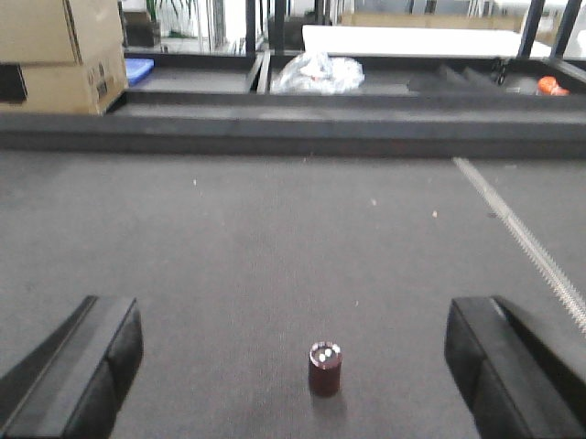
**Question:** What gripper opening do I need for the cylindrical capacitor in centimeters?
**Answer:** 2.9

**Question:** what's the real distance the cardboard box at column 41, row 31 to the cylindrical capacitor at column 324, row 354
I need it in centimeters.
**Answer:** 72.8

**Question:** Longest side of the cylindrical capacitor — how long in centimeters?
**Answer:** 4.8

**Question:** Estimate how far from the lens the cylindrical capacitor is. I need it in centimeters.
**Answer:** 41.9

